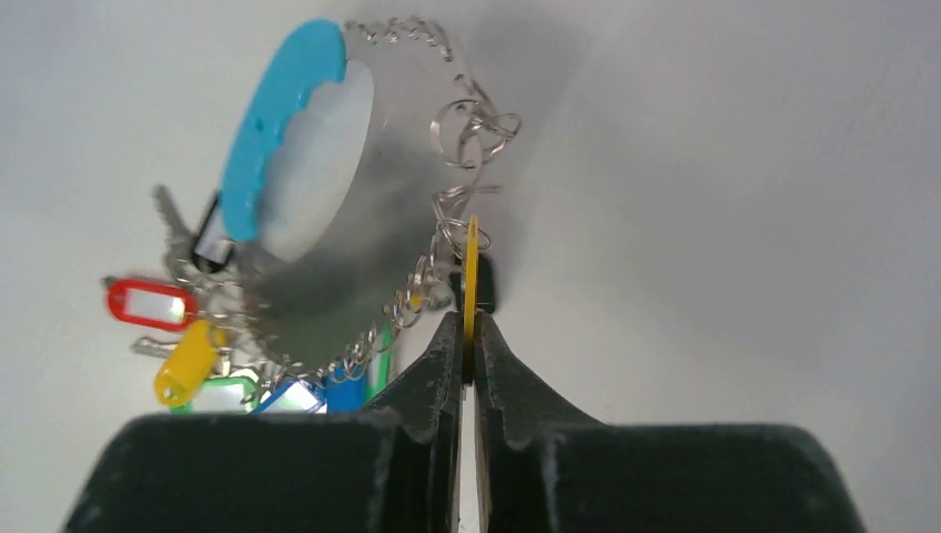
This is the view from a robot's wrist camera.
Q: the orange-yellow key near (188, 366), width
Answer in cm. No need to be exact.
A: Something like 2 cm.
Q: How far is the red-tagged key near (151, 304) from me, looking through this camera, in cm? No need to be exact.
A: 25 cm, roughly.
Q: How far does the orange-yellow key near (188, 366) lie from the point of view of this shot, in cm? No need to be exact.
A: The orange-yellow key near (188, 366) sits about 24 cm away.
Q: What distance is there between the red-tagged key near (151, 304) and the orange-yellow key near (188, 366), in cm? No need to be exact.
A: I'd say 4 cm.
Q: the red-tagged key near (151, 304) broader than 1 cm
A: Yes
